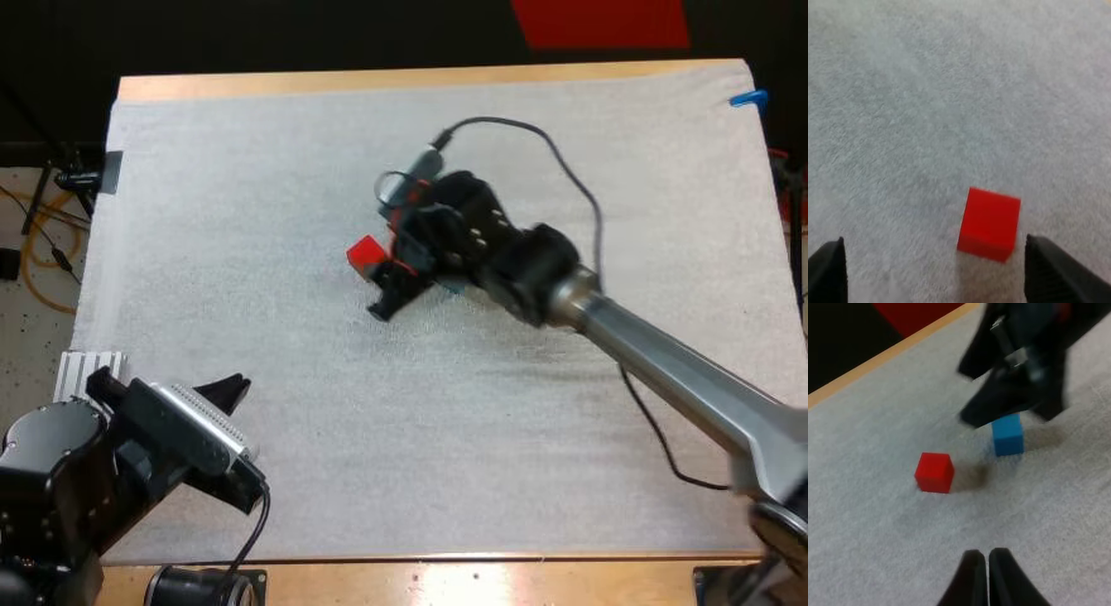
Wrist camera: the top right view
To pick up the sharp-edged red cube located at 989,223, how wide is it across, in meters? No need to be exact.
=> 0.04 meters wide.
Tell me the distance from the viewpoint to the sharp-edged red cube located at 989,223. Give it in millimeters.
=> Around 280 millimeters.
